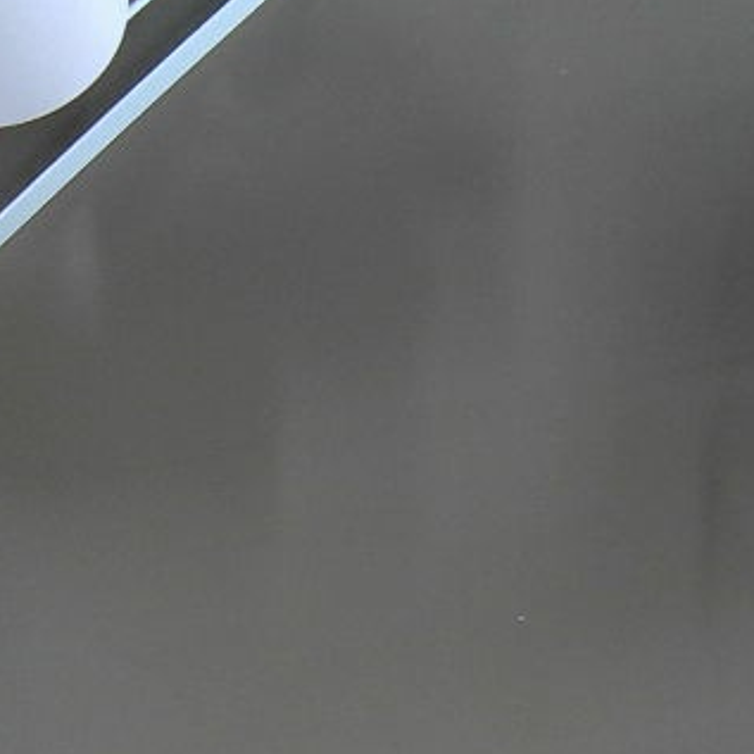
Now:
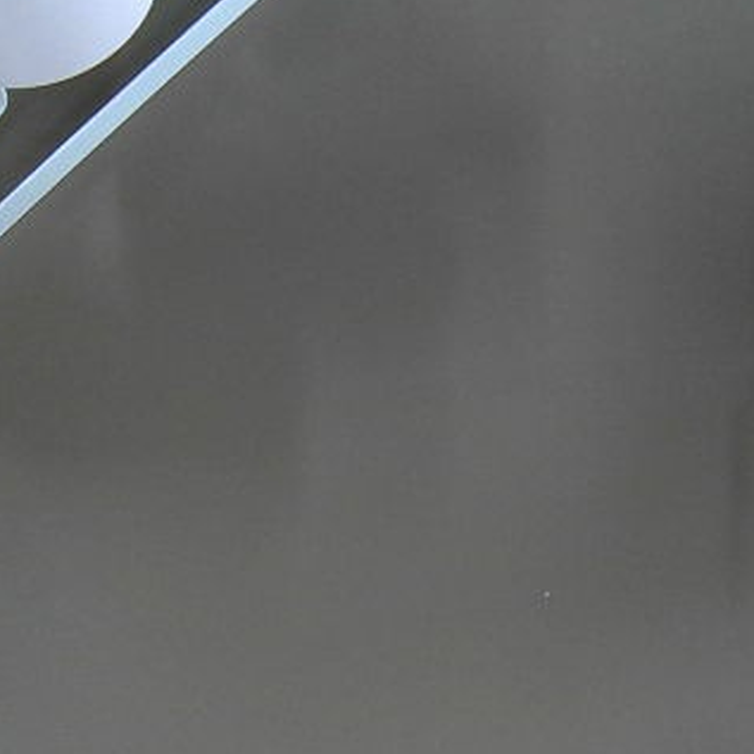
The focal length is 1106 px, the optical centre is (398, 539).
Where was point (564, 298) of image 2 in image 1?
[536, 324]
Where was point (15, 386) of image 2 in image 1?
out of view
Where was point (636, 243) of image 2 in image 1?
[606, 270]
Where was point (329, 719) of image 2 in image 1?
[307, 745]
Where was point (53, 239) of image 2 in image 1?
[29, 271]
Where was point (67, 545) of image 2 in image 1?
[46, 575]
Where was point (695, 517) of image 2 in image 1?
[668, 540]
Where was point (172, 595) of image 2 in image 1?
[150, 624]
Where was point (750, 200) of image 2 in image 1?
[718, 226]
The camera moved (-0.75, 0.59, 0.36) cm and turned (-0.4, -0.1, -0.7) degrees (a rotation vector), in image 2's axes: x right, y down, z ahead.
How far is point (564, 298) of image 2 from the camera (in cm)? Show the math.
Match in image 1: (536, 324)
Lens distortion: small
Without the rotation = (536, 324) rotated by (0.4, 0.1, 0.7) degrees = (541, 318)
Shift in x = 541 − 564 = -23 px
Pixels from centre = 541 − 398 = 143 px
Depth = (focal length × move right − pixels from centre × move ahead) ÷ shift = (1106 × (-0.75) − 143 × 0.36) ÷ (-23) = (-829.5 − 51.48) ÷ (-23) = -880.98 ÷ (-23) = 38.3 cm
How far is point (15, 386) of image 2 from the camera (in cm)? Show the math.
Match in image 1: out of view, so can't triangulate
Estimated depth ≈ 37.8 cm
